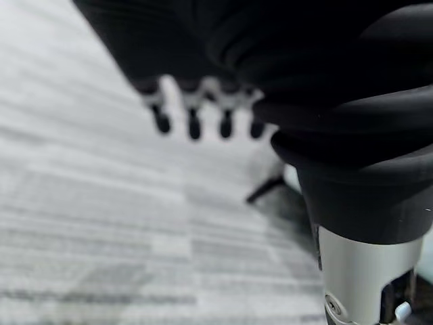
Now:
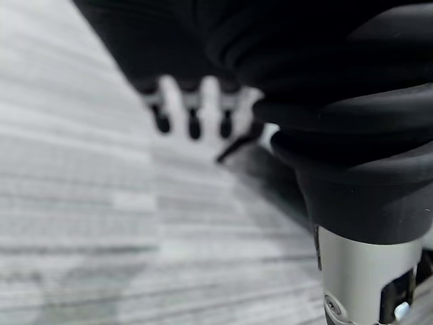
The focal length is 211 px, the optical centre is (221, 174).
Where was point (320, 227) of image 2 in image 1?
on the gripper
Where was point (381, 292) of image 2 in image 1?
on the gripper
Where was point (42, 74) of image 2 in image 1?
[95, 119]
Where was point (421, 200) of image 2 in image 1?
on the gripper
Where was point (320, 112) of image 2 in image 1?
on the gripper
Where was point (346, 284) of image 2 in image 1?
on the gripper
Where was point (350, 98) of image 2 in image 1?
on the gripper
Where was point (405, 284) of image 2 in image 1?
on the gripper
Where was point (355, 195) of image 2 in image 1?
on the gripper
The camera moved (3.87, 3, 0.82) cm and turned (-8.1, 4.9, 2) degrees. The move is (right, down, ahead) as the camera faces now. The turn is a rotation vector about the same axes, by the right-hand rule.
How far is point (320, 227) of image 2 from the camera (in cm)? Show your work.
Same point in image 1: it moves with the camera, so can't triangulate
Estimated depth ≈ 9.6 cm
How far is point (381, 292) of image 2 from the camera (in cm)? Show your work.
Same point in image 1: it moves with the camera, so can't triangulate
Estimated depth ≈ 9.1 cm
